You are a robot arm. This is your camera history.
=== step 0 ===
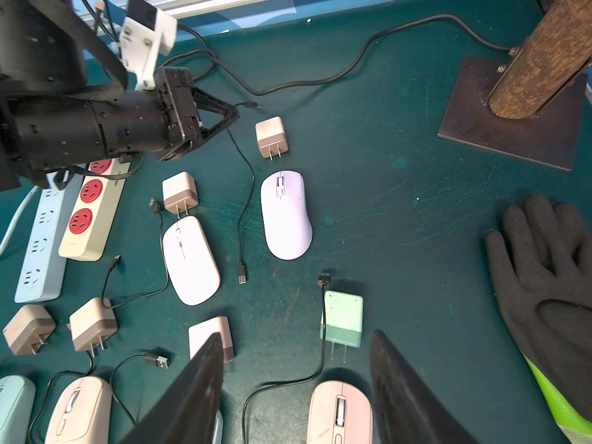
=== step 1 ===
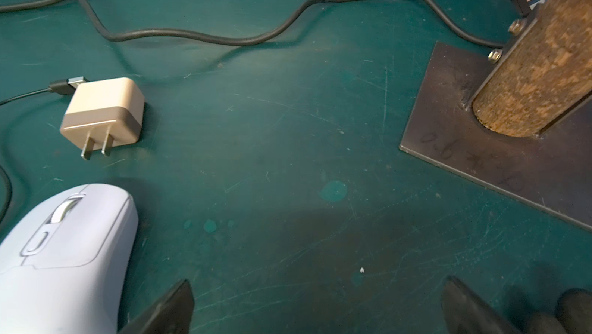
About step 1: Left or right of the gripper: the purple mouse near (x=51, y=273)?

left

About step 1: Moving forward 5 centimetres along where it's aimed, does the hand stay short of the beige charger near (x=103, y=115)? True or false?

true

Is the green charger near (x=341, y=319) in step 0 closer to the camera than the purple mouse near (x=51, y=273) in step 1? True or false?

false

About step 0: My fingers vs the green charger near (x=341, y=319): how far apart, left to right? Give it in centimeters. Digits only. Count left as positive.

-5.3

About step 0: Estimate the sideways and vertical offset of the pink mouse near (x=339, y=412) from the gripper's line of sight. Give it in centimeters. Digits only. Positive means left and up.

-4.6, -17.2

